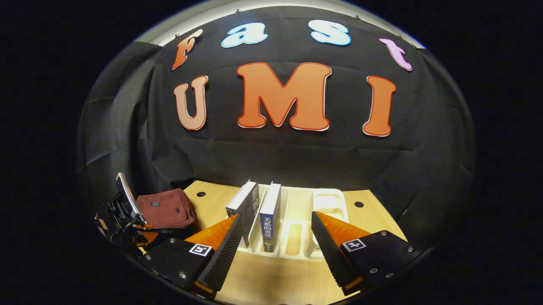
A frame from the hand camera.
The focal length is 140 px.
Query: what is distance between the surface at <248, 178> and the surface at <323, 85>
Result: ~0.591 metres.
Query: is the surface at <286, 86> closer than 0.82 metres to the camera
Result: Yes.
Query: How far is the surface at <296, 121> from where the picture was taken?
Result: ~0.492 metres.
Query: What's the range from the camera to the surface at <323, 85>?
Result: ~0.406 metres.
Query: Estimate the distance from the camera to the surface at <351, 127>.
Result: ~0.460 metres.
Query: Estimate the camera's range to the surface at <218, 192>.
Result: ~0.704 metres.
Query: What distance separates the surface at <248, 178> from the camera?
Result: ~0.695 metres.
